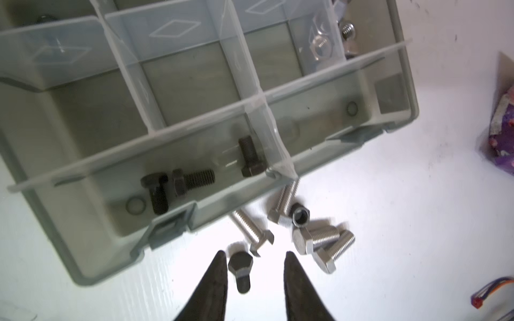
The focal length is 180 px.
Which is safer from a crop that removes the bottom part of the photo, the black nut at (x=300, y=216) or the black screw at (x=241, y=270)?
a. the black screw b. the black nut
b. the black nut
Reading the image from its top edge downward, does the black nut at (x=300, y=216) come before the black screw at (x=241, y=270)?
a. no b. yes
b. yes
